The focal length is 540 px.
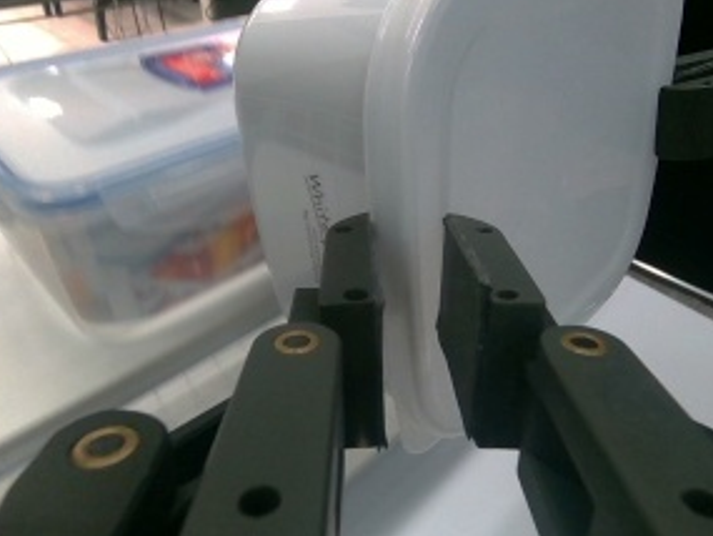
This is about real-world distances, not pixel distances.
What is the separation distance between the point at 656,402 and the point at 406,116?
0.230 feet

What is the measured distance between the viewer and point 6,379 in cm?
18.7

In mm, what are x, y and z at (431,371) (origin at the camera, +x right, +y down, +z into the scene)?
(19, 26, 138)

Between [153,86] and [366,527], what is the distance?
28.9 centimetres

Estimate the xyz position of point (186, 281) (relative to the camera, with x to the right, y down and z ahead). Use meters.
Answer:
(-0.064, 0.005, 0.206)

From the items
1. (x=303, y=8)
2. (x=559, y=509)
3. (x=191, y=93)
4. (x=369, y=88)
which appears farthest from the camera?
(x=191, y=93)

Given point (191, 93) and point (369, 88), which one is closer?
point (369, 88)

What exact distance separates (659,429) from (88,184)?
160 millimetres

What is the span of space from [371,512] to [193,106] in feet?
0.922

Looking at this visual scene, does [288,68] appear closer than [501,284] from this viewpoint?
No

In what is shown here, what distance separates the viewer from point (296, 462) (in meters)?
0.056

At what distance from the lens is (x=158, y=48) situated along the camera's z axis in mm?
246

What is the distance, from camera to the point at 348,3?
13.4 centimetres

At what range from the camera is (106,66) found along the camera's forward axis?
0.231m

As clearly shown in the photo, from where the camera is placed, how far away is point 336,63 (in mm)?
131

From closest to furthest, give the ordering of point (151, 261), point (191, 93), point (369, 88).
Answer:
point (369, 88)
point (151, 261)
point (191, 93)

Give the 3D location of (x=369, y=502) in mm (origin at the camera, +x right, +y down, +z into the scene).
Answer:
(9, 159, 365)

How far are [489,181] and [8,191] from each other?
0.141 metres

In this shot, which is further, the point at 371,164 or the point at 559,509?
the point at 371,164

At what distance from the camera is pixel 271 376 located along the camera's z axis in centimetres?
7.0

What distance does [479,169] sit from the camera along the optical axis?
144 mm

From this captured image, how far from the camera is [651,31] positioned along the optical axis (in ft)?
0.535

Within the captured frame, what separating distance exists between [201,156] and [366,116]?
84mm
